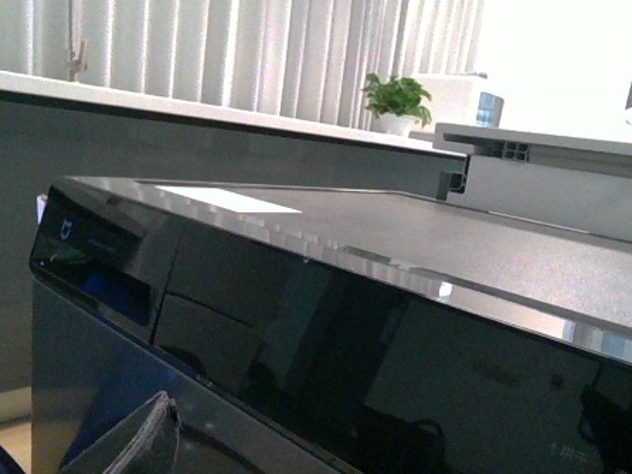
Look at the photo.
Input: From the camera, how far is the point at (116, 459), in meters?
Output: 0.080 m
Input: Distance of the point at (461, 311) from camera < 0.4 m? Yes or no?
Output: yes
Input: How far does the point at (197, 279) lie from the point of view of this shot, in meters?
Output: 0.385 m
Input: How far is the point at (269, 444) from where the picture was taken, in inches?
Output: 13.1 in
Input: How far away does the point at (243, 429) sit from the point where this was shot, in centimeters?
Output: 34.7 cm
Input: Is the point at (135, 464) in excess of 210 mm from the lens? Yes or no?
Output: no
